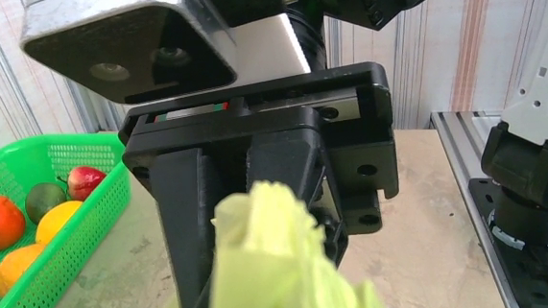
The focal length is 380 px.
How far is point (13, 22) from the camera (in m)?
0.691
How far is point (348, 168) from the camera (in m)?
0.134
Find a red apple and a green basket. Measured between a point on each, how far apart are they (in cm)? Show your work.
Red apple: at (84, 177), depth: about 59.6 cm
Green basket: at (35, 160), depth: about 65.5 cm
Difference across the image: about 11.4 cm
Depth difference = 65.5 - 59.6 = 5.9 cm
Distance = sqrt(difference across the image^2 + depth difference^2) = sqrt(11.4^2 + 5.9^2) = 12.8 cm
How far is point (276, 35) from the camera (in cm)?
12.1
